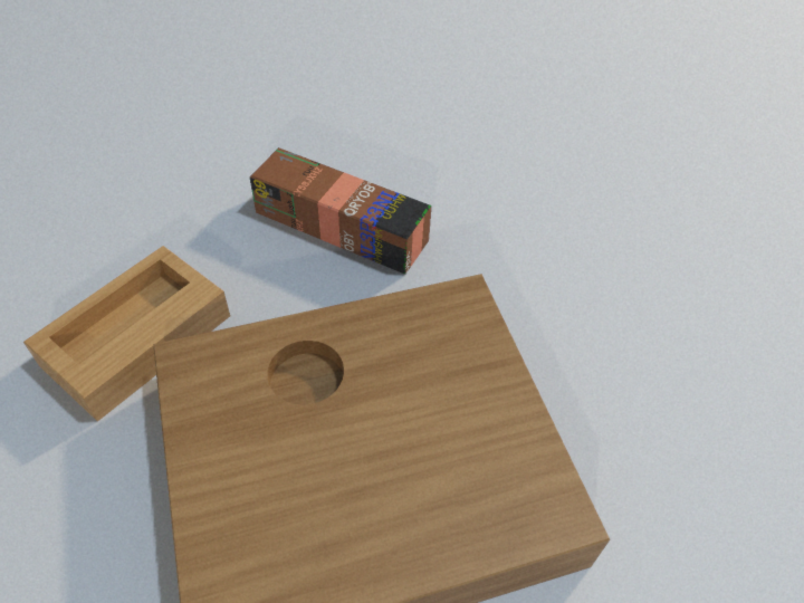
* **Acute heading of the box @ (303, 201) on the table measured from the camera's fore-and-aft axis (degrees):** 64°
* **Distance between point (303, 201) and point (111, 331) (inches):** 4 inches
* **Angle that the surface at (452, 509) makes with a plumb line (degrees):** 90°
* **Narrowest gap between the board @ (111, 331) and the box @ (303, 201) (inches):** 2 inches
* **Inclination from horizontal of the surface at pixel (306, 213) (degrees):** 90°
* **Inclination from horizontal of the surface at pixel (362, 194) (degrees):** 0°
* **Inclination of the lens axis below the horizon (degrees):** 51°
